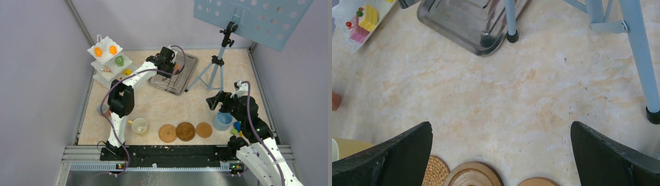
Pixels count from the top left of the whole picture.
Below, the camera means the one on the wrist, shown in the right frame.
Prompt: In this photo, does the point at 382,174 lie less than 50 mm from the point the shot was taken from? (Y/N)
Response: N.

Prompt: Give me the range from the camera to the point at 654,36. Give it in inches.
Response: 11.7 in.

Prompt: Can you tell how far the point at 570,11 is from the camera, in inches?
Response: 14.5 in.

